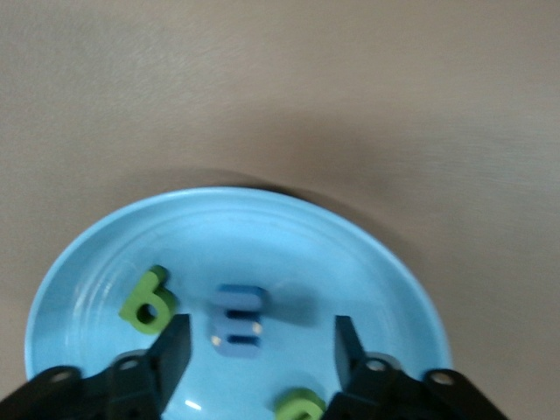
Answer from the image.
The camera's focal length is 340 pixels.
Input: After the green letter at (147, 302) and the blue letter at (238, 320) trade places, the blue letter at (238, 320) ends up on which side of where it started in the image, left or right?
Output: left
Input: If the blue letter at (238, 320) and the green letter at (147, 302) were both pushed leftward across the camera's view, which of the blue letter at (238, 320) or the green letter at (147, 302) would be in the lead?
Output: the green letter
